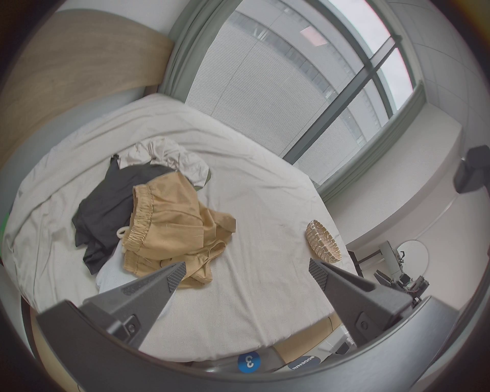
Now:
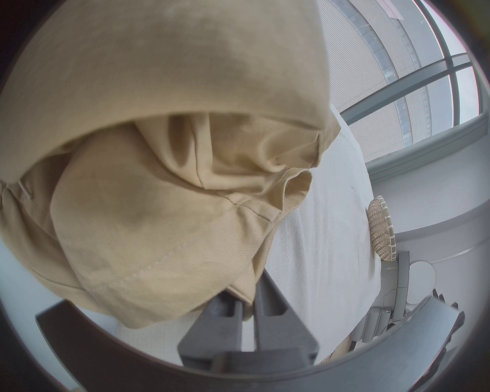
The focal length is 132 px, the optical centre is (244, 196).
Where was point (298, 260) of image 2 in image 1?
[232, 271]
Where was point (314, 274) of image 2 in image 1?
[244, 277]
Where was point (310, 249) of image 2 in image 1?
[239, 267]
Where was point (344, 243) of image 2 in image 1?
[272, 261]
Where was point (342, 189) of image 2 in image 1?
[267, 230]
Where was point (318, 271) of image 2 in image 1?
[248, 276]
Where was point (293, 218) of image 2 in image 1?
[226, 255]
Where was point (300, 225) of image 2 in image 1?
[230, 258]
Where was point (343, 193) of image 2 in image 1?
[268, 233]
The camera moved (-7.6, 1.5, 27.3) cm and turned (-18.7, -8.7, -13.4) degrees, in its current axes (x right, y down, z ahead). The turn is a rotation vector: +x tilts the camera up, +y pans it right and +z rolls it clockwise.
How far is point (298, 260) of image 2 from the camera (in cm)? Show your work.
Same point in image 1: (232, 271)
Lens distortion: too large to triangulate
Estimated depth ≈ 13.4 cm
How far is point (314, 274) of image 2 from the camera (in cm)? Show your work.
Same point in image 1: (244, 277)
Lens distortion: too large to triangulate
Estimated depth ≈ 14.8 cm
